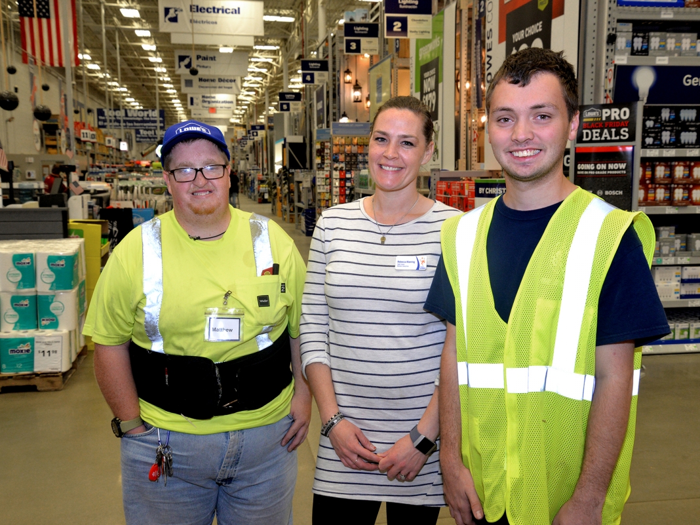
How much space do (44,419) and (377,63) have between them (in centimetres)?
745

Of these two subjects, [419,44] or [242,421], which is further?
[419,44]

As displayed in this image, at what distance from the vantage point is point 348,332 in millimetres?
1668

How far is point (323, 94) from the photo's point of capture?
13.2m

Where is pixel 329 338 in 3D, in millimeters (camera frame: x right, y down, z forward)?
(-62, 228, 1746)

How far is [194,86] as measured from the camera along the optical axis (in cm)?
1679

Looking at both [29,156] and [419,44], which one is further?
[29,156]

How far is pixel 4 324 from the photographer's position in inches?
174

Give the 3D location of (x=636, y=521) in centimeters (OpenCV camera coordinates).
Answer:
(131, 118, 264)

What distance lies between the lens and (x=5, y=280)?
4.37 metres

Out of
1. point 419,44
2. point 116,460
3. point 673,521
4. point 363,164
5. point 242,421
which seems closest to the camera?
point 242,421

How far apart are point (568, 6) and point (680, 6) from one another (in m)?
1.30

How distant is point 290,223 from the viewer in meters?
17.3

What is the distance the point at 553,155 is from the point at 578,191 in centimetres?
11

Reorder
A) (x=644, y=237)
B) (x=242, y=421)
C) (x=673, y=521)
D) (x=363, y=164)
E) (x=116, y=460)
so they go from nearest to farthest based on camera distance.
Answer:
1. (x=644, y=237)
2. (x=242, y=421)
3. (x=673, y=521)
4. (x=116, y=460)
5. (x=363, y=164)

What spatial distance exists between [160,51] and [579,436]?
2937 centimetres

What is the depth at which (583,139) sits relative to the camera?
4.01 meters

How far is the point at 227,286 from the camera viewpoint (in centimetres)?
161

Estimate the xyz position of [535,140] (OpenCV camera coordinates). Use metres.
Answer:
(0.40, -0.27, 1.26)

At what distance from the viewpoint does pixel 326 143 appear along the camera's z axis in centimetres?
1239

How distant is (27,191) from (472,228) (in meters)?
9.49

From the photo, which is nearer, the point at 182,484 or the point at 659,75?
the point at 182,484

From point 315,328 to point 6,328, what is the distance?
367 cm
